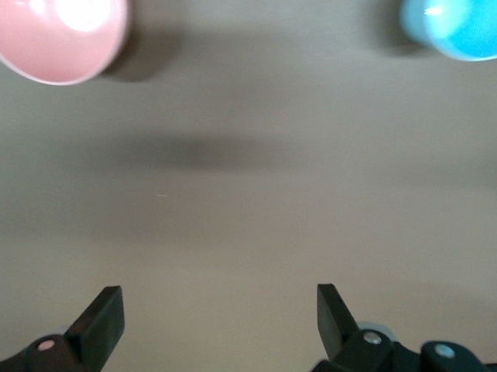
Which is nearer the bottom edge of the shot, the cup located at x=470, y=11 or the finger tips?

The finger tips.

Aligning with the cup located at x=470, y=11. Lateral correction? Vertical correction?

Right by 197mm and up by 175mm.

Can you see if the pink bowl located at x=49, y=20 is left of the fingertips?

Yep.

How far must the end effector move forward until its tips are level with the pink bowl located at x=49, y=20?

179mm.

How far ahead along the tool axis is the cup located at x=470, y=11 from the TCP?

122mm.

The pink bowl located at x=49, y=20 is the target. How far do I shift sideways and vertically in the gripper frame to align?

Left by 176mm and up by 186mm.

